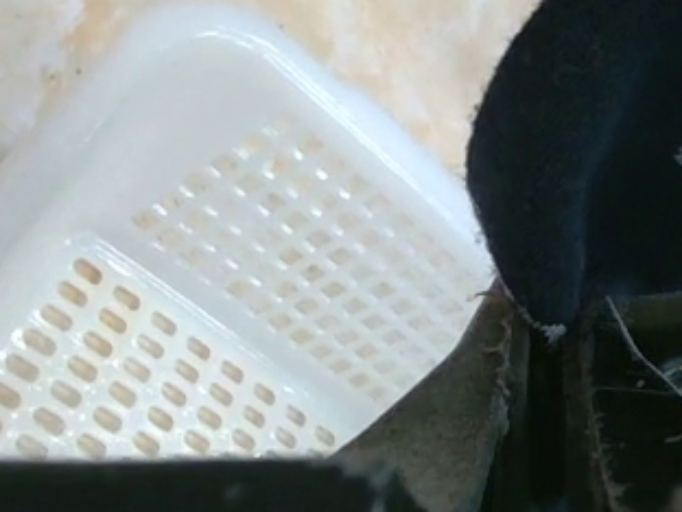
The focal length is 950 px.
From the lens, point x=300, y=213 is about 32.2 cm away.
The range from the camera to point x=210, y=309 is 36.5 cm.
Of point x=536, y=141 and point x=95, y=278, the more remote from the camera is point x=95, y=278.
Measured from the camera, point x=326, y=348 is 37.3 cm away.
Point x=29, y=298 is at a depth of 32.9 cm.
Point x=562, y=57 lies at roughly 8.9 cm from the camera.
